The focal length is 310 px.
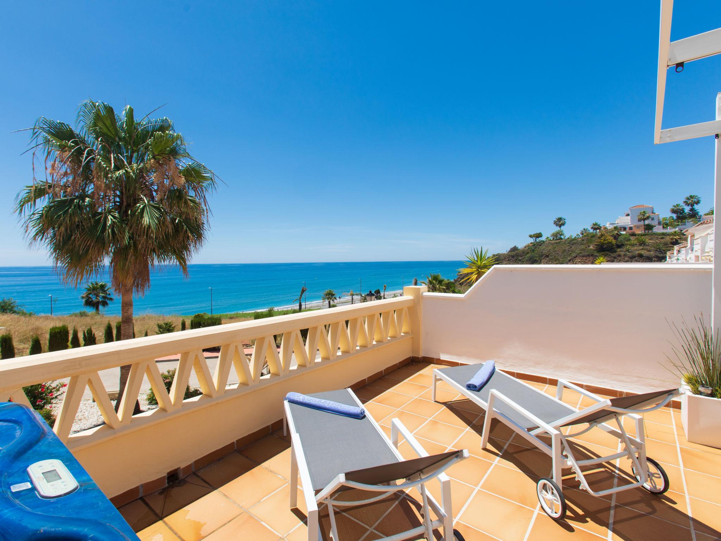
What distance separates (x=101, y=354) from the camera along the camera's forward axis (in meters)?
1.92

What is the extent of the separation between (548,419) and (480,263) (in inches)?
403

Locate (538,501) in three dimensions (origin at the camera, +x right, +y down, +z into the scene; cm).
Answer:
(120, 156, 212)

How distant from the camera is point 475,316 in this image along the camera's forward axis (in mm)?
4645

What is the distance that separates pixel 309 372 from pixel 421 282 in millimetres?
2916

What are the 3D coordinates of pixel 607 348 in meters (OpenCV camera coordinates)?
(3.01, 0.95, 3.81)

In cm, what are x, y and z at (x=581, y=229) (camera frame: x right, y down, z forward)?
(3241, -606, 4588)

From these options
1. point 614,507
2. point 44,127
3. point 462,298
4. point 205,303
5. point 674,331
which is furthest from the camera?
point 205,303

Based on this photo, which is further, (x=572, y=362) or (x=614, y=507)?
(x=572, y=362)

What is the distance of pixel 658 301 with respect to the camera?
354cm

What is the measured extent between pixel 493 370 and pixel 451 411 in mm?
640

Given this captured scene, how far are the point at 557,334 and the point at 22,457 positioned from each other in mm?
4776

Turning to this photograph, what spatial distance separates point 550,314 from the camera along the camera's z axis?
4.12 metres

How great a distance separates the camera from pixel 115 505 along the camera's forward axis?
211cm

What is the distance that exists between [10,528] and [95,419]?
14.0m

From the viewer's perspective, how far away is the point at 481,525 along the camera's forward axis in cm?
193

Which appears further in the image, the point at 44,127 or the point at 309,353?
the point at 44,127

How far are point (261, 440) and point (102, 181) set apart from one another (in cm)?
701

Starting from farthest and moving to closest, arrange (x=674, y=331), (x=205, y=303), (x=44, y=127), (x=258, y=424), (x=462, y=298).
(x=205, y=303), (x=44, y=127), (x=462, y=298), (x=674, y=331), (x=258, y=424)

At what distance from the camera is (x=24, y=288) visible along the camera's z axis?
72250 millimetres

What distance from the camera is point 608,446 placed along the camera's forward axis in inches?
108

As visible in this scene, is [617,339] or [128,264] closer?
[617,339]

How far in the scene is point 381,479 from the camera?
1410 mm
